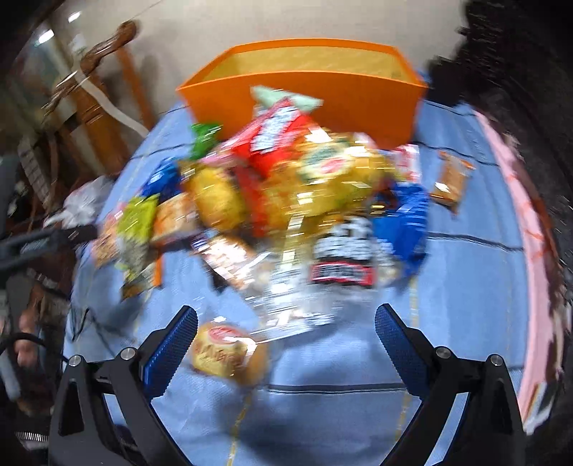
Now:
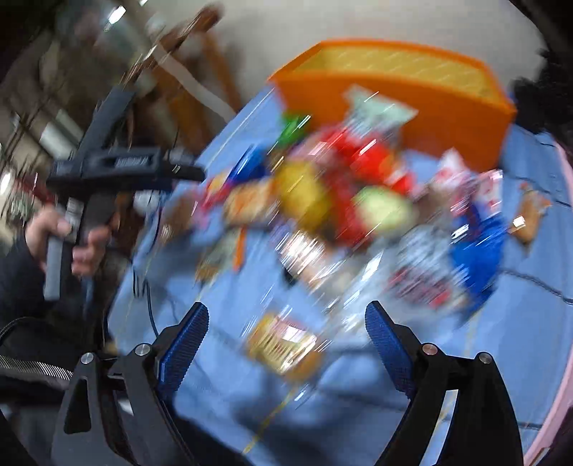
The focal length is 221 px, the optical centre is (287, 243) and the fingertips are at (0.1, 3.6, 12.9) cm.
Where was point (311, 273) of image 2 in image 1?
[235, 275]
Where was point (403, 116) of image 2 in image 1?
[310, 108]
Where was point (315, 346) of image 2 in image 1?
[257, 347]
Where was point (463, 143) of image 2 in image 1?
[375, 125]
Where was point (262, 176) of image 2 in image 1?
[177, 188]
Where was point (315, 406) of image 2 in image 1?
[277, 405]
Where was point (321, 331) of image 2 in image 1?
[260, 330]
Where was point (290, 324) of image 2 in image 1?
[227, 331]
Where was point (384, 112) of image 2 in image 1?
[294, 106]
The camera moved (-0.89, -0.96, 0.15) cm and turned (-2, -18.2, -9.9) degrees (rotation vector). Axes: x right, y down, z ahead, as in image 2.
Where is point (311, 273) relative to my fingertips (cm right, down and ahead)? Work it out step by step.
Match in image 1: (235, 275)
Lens distortion: too large to triangulate
Depth: about 19.8 cm
Right of the camera = (x - centre x) * depth / focal length = (311 - 287) * 19.8 / 221 = 2.2 cm
Down from the camera = (y - centre y) * depth / focal length = (273 - 243) * 19.8 / 221 = 2.7 cm
Offset = (right, down, depth) - fingertips = (2.2, 2.7, 19.8) - (0.1, 3.6, 12.9) = (2.1, -0.9, 6.9) cm
Would the fingertips close on that exact spot? no
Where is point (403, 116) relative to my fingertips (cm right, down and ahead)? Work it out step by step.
Match in image 1: (310, 108)
Lens distortion: too large to triangulate
Depth: about 18.9 cm
Right of the camera: about 12.7 cm
Down from the camera: about -14.0 cm
Offset = (right, down, depth) - fingertips = (12.7, -14.0, 18.9) - (0.1, 3.6, 12.9) = (12.6, -17.6, 6.0) cm
Would the fingertips close on that exact spot? no
